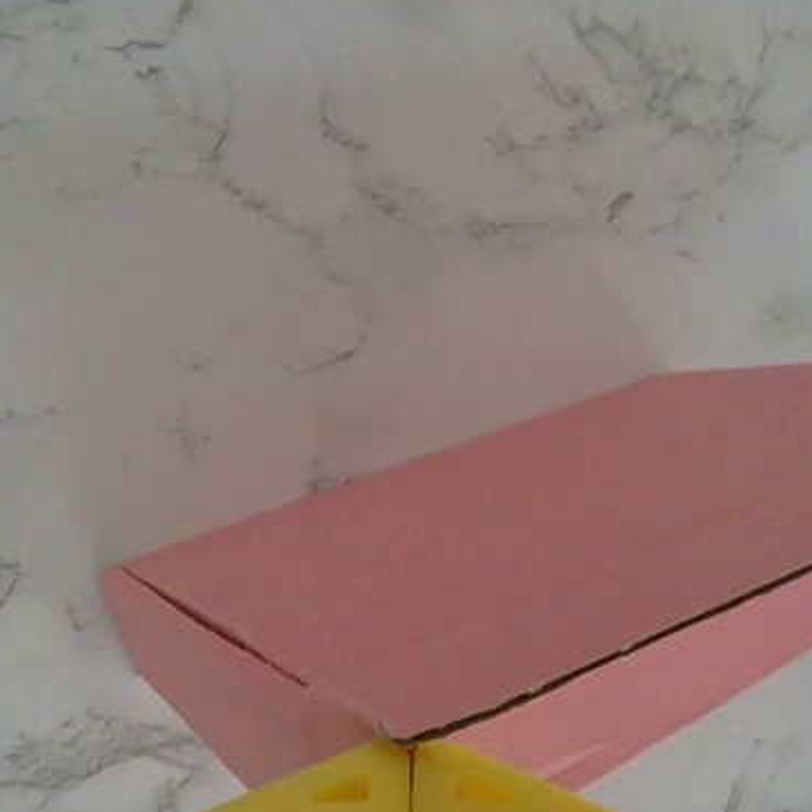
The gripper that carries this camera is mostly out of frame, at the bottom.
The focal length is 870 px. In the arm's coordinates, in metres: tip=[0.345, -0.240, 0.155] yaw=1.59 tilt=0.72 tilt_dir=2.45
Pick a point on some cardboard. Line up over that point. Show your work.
Cardboard: pixel (552, 590)
Going straight down, the gripper lands at: (283, 720)
Offset right in the image ≈ 0.039 m
Offset up in the image ≈ 0.019 m
Image right, in the arm's axes = (cos(yaw), sin(yaw)) = (cos(1.59), sin(1.59)) = (-0.019, 1.000)
Image up, in the arm's axes = (-sin(yaw), cos(yaw)) = (-1.000, -0.019)
Move = offset right * image right + offset up * image up = 0.039 * (-0.019, 1.000) + 0.019 * (-1.000, -0.019) = (-0.020, 0.039) m
Target = tip + move = (0.345, -0.240) + (-0.020, 0.039) = (0.325, -0.201) m
Length of the move = sqrt((-0.020)^2 + 0.039^2) = 0.044 m
Lined up already (within 0.02 m)? 0.044 >= 0.02, so no
